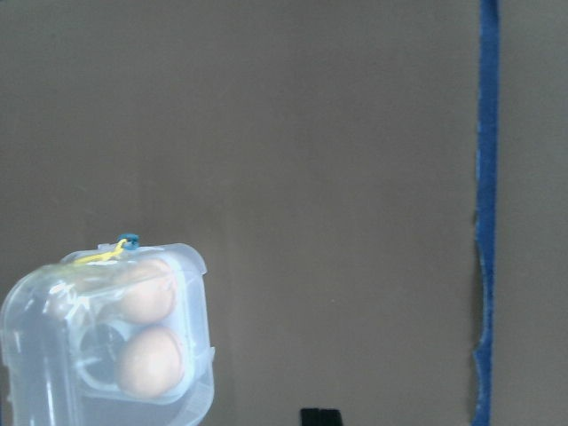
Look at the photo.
- Is it more than 100 mm from the camera to pixel <508, 91>?
- yes
- which of pixel <278, 211> and pixel <482, 49> does the camera see from farther away
- pixel <278, 211>
- I need to know: is pixel <46, 82> over 600 mm from the camera?
- no
- So how far away from us is pixel <327, 403> in this picture? No need to be exact.
- about 263 mm
- Compute the depth of pixel <403, 255> in camera coordinates. No need to be exact.
- about 243 mm
- Give me the depth of pixel <397, 309>. No need to be exact.
- about 246 mm
